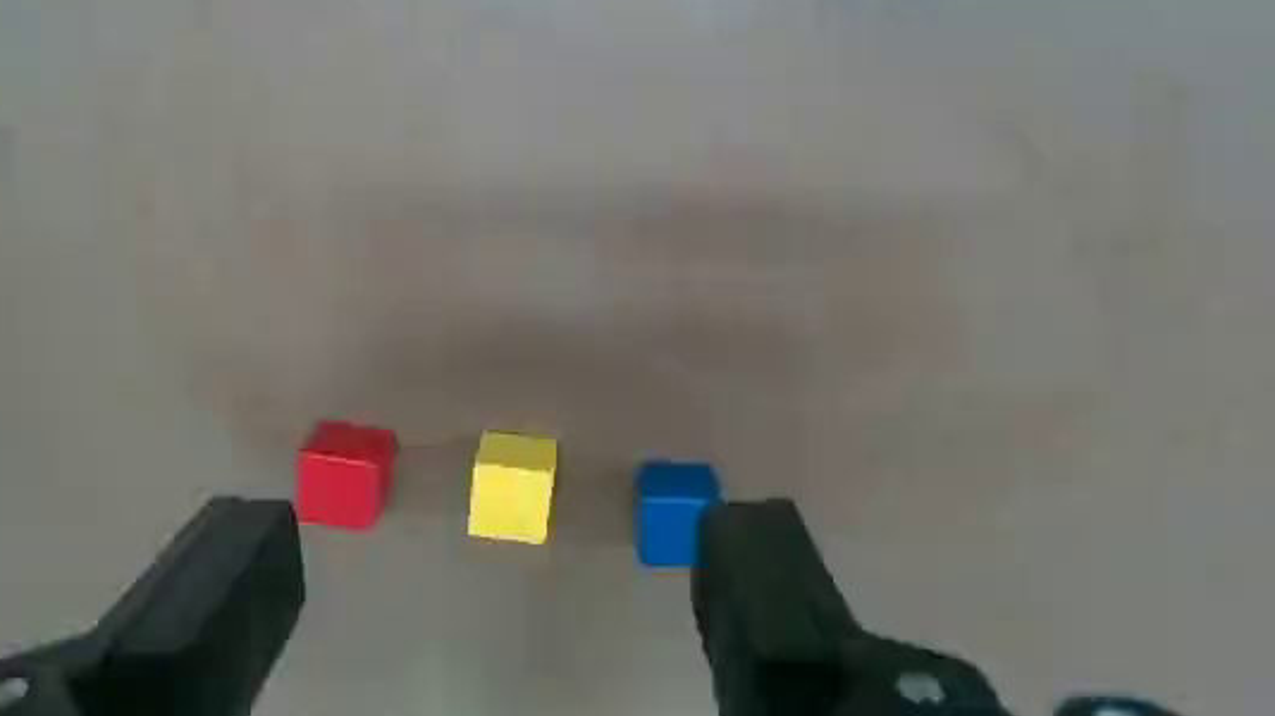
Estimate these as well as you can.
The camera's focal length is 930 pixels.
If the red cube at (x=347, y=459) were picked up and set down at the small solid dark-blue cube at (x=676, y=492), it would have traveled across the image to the right.
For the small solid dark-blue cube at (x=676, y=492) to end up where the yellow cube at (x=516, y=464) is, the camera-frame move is 9.9 cm to the left, 1.8 cm up and 0.1 cm forward.
